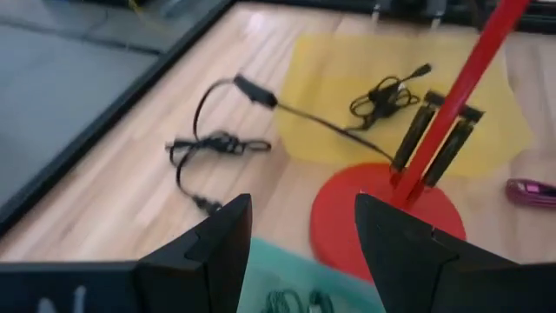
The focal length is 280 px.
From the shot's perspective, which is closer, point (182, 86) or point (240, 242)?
point (240, 242)

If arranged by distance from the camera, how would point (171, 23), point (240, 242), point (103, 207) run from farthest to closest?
1. point (171, 23)
2. point (103, 207)
3. point (240, 242)

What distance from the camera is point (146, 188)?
13.90 inches

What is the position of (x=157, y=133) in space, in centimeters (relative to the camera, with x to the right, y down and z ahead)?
(-17.9, -3.7, 40.9)

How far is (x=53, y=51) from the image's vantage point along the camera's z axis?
223.1cm

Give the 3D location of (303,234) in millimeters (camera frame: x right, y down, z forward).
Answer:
(25, 81, 303)

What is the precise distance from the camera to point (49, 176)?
0.36m

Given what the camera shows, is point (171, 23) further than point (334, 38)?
Yes

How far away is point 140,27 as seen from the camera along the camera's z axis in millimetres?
2371

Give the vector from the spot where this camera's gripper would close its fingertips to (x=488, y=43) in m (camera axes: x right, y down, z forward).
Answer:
(0.093, -0.076, 0.028)

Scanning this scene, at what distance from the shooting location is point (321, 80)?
44.6 centimetres

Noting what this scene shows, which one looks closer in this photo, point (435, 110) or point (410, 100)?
point (435, 110)

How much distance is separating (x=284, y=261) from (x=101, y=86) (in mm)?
2158

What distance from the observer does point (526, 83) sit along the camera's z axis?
405 millimetres

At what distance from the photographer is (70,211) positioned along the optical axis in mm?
341

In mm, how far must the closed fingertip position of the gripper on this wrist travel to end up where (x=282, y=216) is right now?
212

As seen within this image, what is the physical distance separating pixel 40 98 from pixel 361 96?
229.9 centimetres

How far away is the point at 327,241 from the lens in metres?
0.27

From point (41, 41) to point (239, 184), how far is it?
297.2 centimetres

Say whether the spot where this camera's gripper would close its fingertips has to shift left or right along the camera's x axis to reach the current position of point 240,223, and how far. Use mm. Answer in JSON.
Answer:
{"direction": "left", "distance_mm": 22}

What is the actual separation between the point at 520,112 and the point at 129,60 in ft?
7.68

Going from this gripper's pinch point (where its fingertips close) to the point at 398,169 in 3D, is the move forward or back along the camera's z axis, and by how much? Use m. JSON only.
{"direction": "forward", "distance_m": 0.101}

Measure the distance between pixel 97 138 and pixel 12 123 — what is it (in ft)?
6.44

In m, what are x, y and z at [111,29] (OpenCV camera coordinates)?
(-1.443, -1.103, 2.381)

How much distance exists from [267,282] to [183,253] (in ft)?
0.77

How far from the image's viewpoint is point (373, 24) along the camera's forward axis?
53.0 cm

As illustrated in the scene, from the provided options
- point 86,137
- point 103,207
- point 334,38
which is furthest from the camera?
point 334,38
